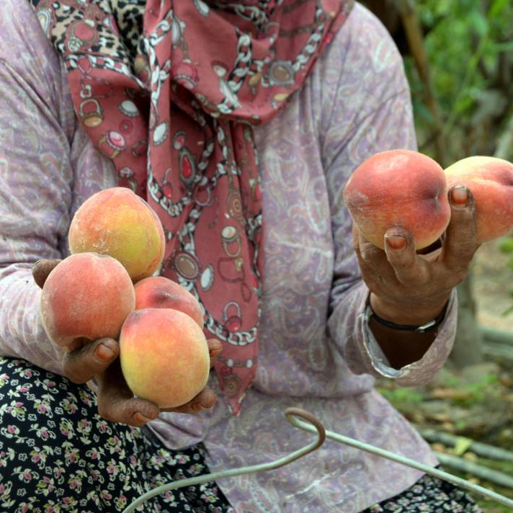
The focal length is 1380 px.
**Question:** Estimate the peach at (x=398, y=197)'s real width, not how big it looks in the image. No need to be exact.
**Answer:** 78 mm

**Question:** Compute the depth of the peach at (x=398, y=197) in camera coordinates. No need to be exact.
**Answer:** 998 mm

